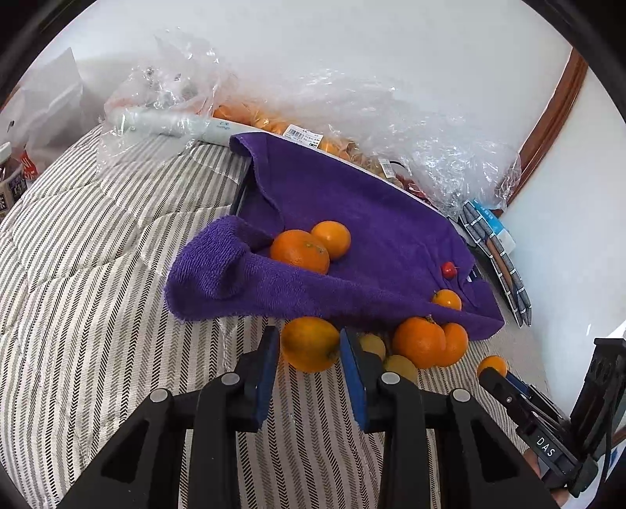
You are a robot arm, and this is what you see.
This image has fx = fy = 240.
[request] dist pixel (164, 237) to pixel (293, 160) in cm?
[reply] The real-world distance between pixel (164, 237) and pixel (293, 160) is approximately 17.6 centimeters.
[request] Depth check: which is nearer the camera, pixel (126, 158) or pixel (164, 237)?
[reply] Between pixel (126, 158) and pixel (164, 237), the lens is nearest to pixel (164, 237).
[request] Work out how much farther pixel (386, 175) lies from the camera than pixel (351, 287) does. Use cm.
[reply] From the viewpoint, pixel (386, 175) is farther than pixel (351, 287) by approximately 21.8 centimeters.
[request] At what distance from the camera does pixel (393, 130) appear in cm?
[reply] The distance from the camera to pixel (393, 130) is 37.3 centimeters.
